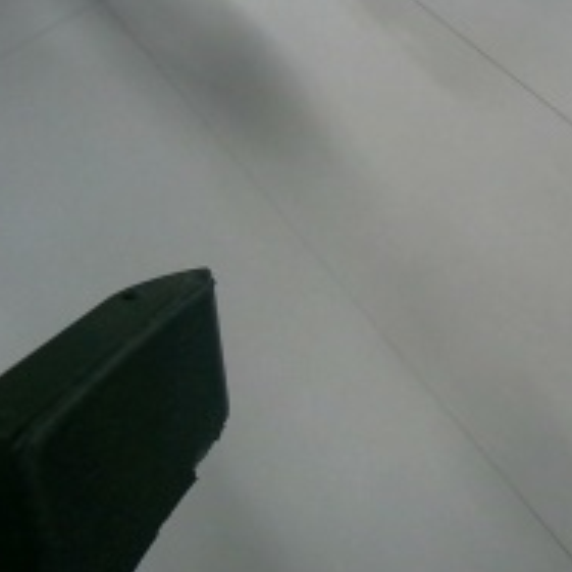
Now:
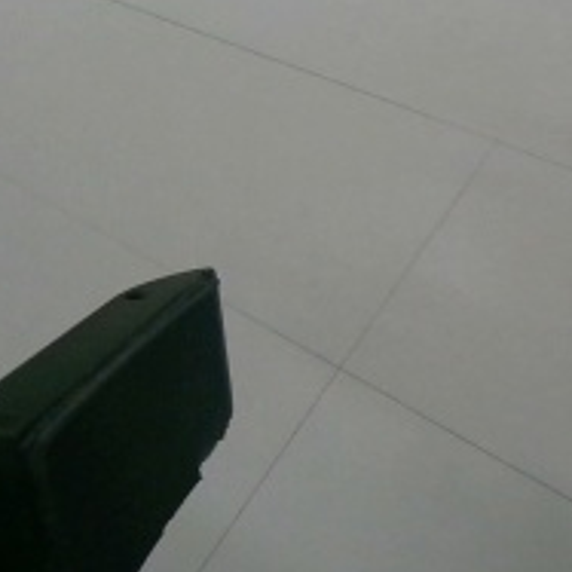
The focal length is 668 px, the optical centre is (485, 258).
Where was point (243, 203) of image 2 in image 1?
[534, 331]
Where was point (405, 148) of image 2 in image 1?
out of view
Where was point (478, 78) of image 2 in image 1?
out of view
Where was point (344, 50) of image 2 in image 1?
out of view
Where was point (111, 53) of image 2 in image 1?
[405, 71]
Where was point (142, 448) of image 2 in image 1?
on the gripper
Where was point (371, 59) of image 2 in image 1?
out of view
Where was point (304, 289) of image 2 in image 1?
out of view
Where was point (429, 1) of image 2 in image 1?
out of view
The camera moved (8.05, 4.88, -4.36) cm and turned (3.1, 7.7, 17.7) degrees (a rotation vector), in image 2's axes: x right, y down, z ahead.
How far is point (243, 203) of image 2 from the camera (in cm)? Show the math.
Match in image 1: (534, 331)
Lens distortion: small
Without the rotation = (534, 331) rotated by (-3.1, -7.7, -17.7) degrees = (471, 362)
Disparity in x = 471 - 243 = 228 px
Pixels from centre = 471 - 485 = -14 px
Depth = (focal length * move right - pixels from centre * move ahead) / disparity = (668 * 8.05 - (-14) * (-4.36)) / 228 = (5377.4 - 61.04) / 228 = 5316.36 / 228 = 23.3 cm
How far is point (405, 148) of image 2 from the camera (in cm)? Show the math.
Match in image 1: out of view, so can't triangulate
Depth ~ 23.5 cm
